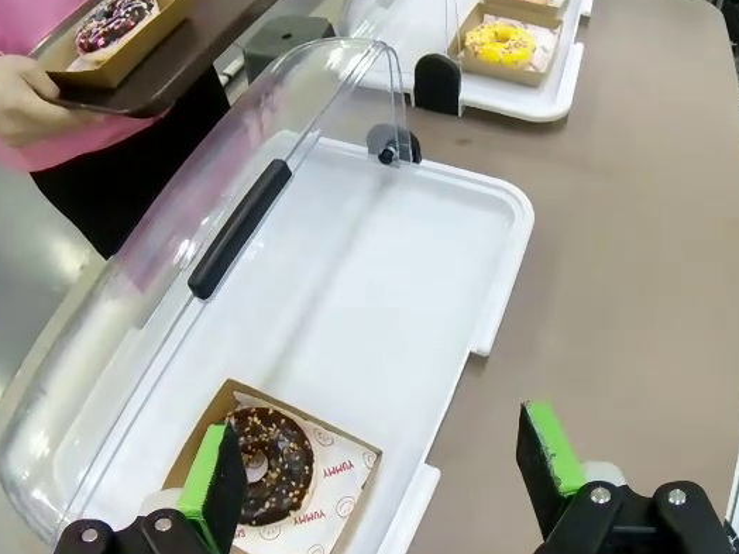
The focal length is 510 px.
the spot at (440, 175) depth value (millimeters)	505
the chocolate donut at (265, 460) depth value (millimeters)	367
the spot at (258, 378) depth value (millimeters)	431
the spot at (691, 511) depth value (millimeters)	82
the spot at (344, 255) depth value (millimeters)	487
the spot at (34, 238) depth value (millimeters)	1791
